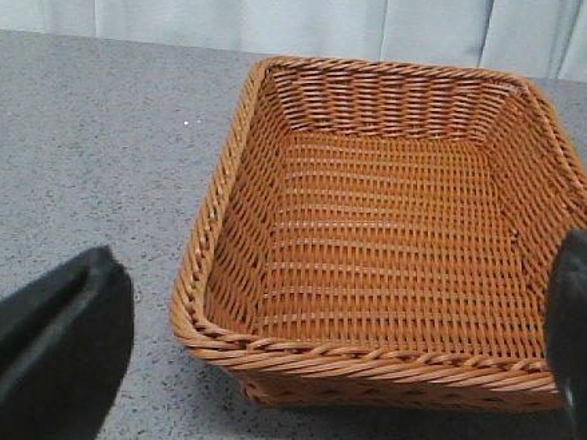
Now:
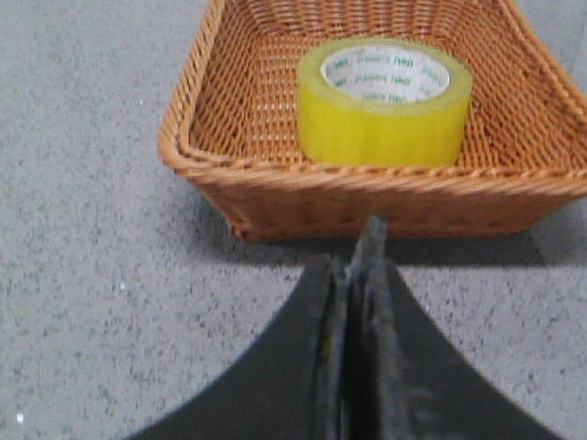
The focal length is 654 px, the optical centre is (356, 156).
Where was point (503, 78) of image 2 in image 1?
[544, 207]
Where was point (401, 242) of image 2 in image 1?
[430, 414]
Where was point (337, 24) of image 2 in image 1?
[369, 123]
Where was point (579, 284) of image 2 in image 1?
out of view
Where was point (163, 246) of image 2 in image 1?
[169, 406]
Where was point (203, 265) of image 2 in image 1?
[210, 436]
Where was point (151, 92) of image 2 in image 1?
[172, 197]
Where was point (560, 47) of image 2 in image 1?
out of view
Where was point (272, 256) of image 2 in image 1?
[285, 426]
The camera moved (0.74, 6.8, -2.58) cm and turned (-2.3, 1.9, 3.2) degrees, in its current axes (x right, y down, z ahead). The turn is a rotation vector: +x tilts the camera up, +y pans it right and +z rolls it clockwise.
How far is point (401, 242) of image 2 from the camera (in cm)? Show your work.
Same point in image 1: (430, 414)
Lens distortion: small
With the camera's turn undone = (430, 414) rotated by (2.3, -1.9, -3.2) degrees = (420, 379)
Shift in y = 379 - 242 = 137 px
Pixels from centre = 379 - 156 = 223 px
Depth = (focal length * move down - pixels from centre * move ahead) / shift = (654 * 6.8 - 223 * (-2.58)) / 137 = (4447.2 - (-575.34)) / 137 = 5022.54 / 137 = 36.7 cm
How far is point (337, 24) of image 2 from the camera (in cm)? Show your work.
Same point in image 1: (369, 123)
Lens distortion: small
With the camera's turn undone = (369, 123) rotated by (2.3, -1.9, -3.2) degrees = (345, 97)
Shift in y = 97 - 24 = 73 px
Pixels from centre = 97 - 156 = -59 px
Depth = (focal length * move down - pixels from centre * move ahead) / shift = (654 * 6.8 - (-59) * (-2.58)) / 73 = (4447.2 - 152.22) / 73 = 4294.98 / 73 = 58.8 cm
